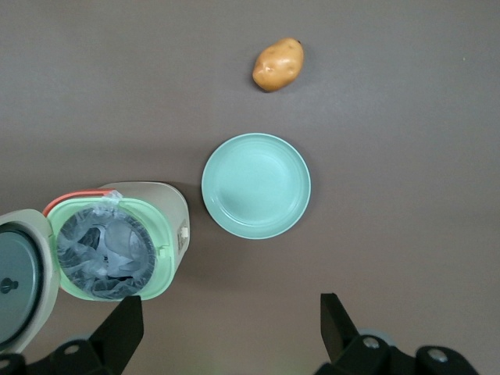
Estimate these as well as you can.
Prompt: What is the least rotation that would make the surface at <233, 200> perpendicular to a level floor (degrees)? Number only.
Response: 88

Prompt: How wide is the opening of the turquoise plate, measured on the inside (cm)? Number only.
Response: 18.6

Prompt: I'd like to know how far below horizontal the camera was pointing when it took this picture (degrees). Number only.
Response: 77

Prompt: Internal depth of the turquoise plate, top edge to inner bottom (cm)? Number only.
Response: 1.7

